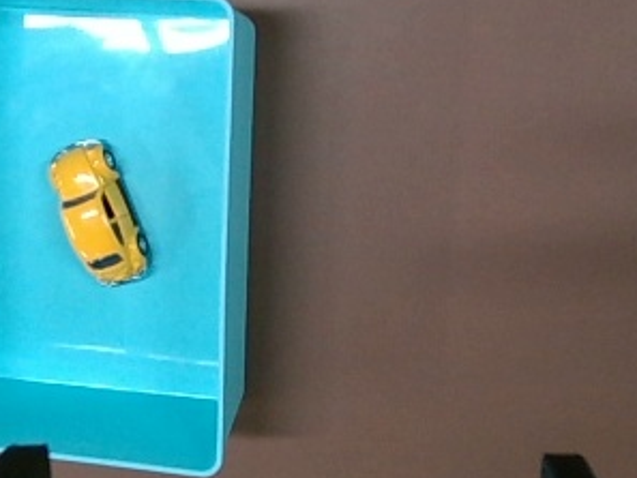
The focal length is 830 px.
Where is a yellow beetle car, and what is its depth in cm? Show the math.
Pixel: (101, 230)
Endpoints: (71, 147), (123, 281)
Span in the image = √((123 − 71)² + (281 − 147)²) = 144 px
Actual span ≈ 10.7 cm
Distance = focal length × actual span / span in the image = 830 × 10.7 / 144 = 61.7 cm
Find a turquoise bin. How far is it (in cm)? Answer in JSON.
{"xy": [11, 348], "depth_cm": 67.8}
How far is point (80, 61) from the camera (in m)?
0.63
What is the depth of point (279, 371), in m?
0.65
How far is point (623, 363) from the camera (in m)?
0.62
